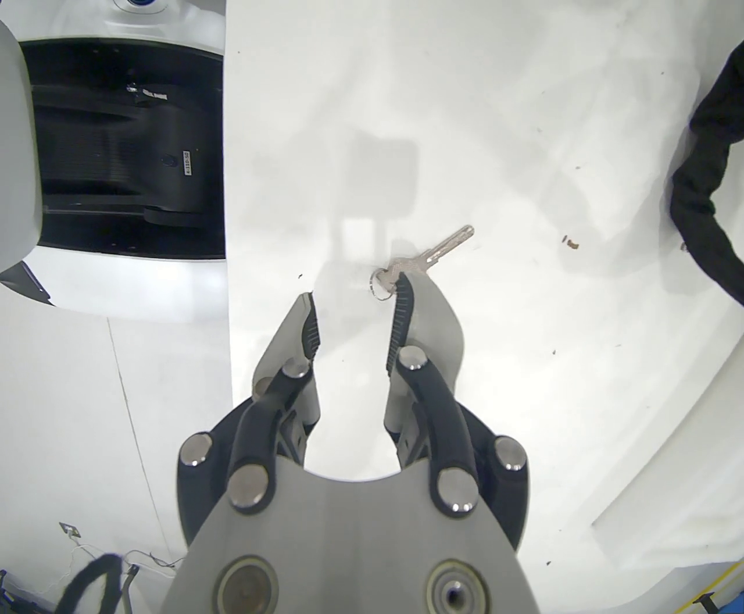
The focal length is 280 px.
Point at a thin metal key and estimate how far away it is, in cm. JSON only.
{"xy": [425, 261], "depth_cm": 17.4}
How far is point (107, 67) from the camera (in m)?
0.365
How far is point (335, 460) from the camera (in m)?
0.245
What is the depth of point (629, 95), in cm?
13.5
